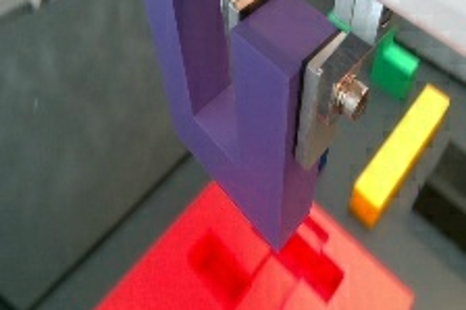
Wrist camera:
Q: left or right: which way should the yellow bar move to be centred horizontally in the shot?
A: Left
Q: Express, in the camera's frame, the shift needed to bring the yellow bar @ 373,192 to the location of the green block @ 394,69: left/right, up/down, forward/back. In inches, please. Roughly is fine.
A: 3in to the right, 6in up, 4in forward
